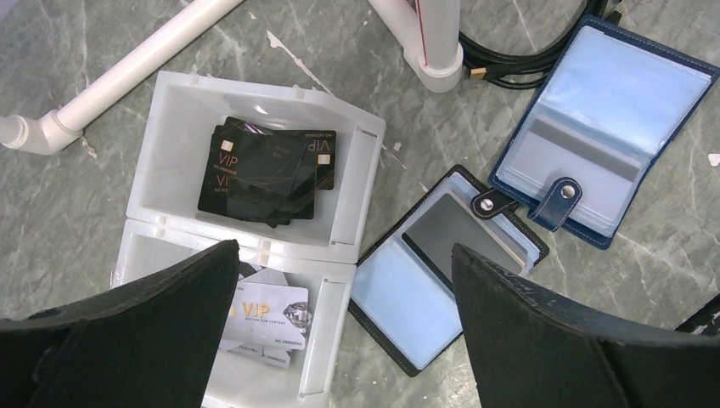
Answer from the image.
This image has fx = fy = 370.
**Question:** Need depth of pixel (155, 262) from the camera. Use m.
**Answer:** 0.305 meters

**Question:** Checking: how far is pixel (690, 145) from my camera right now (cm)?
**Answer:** 28.2 centimeters

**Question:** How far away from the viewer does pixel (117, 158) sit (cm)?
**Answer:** 38.7 centimeters

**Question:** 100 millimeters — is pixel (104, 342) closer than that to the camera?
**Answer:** Yes

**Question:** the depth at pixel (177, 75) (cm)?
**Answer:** 28.7 centimeters

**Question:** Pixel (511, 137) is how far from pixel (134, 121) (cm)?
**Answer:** 37.5 centimeters

